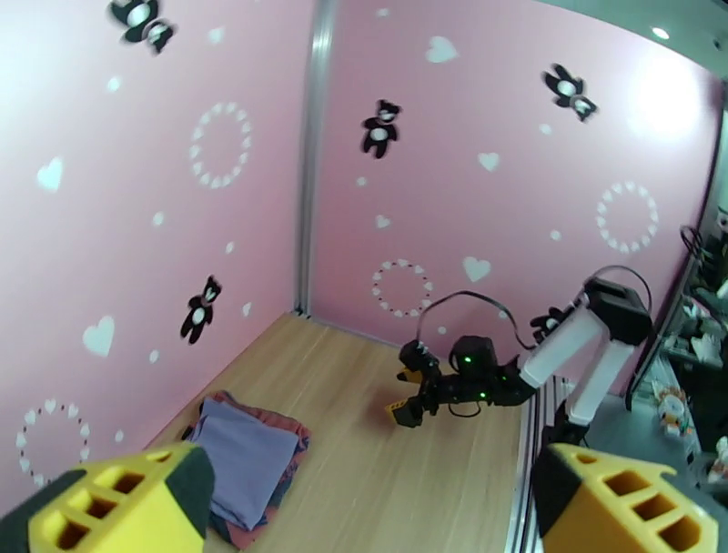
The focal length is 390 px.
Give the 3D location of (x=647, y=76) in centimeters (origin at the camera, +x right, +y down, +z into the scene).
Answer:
(64.8, -48.3, 58.1)

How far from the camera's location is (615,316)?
50.0 cm

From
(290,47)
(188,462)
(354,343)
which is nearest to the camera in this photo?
(188,462)

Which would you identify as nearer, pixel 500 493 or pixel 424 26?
pixel 500 493

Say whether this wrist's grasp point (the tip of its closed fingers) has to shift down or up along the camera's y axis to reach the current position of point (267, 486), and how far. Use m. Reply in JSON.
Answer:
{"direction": "down", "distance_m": 0.295}

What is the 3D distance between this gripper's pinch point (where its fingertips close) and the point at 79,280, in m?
0.552

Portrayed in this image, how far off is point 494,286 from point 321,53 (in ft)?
2.440

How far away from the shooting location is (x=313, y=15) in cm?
78.5

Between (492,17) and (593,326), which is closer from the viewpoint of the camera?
(593,326)

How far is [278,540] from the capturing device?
0.506 metres

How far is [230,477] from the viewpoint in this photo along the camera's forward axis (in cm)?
56.7

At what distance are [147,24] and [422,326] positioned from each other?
974 millimetres

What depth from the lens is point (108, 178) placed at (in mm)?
447

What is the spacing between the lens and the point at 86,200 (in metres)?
0.418

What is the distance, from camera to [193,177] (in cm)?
62.6

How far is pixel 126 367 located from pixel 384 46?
884 millimetres

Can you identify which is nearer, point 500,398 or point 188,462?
point 188,462

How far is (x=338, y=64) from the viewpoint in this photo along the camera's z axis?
2.745 feet

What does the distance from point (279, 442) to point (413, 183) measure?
656 millimetres

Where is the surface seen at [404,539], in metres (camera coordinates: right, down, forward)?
(0.062, 0.432, 0.537)

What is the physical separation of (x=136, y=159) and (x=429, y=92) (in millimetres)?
645

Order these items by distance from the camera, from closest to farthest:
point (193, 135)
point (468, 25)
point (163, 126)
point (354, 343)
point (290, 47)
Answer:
1. point (163, 126)
2. point (193, 135)
3. point (468, 25)
4. point (290, 47)
5. point (354, 343)

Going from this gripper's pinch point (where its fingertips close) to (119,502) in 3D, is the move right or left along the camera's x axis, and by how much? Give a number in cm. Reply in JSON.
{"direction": "left", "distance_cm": 5.4}

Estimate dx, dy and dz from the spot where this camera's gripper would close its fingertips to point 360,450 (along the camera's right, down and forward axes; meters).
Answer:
(-0.016, 0.279, 0.618)

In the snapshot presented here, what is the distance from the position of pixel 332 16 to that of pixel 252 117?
1.194 feet

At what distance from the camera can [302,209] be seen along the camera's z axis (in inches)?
40.06

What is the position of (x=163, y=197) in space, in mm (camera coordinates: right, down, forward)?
(-348, -148, 569)
